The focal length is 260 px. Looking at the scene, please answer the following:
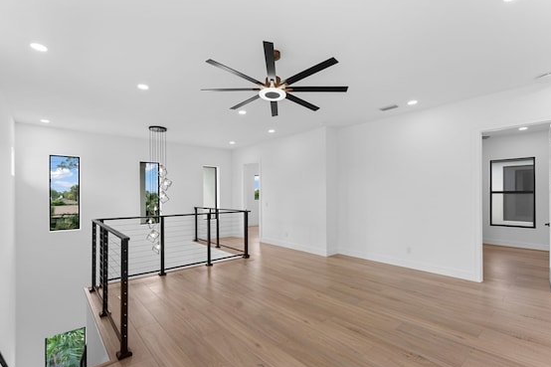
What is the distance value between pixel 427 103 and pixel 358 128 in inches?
56.0

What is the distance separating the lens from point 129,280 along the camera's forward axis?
3.95 meters

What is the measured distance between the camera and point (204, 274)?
4.37m

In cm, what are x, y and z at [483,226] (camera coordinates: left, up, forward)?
(-539, -113, 712)

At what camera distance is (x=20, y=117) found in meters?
4.84

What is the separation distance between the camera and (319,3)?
2091 millimetres

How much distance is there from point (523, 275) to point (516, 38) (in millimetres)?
3818

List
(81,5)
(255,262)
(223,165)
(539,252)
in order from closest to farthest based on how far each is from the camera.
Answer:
1. (81,5)
2. (255,262)
3. (539,252)
4. (223,165)

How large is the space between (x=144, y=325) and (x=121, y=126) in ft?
14.7

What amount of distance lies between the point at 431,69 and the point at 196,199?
21.3 feet

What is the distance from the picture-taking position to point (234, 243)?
7383 mm

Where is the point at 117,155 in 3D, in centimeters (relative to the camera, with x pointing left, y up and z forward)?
(397, 69, 645)

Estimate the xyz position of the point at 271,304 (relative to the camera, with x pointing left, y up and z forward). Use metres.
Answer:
(0.06, -1.50, 3.20)

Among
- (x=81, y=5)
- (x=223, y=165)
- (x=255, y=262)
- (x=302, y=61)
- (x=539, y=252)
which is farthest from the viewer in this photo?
(x=223, y=165)

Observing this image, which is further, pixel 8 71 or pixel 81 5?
pixel 8 71

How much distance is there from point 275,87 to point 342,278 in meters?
3.11

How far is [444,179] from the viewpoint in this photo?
4.53 meters

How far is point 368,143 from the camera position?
5.55m

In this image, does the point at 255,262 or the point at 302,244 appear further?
the point at 302,244

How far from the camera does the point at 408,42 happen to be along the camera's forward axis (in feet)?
8.78

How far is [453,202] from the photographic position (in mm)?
4420

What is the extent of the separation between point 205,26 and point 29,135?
17.9 ft

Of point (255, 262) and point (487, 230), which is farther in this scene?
point (487, 230)
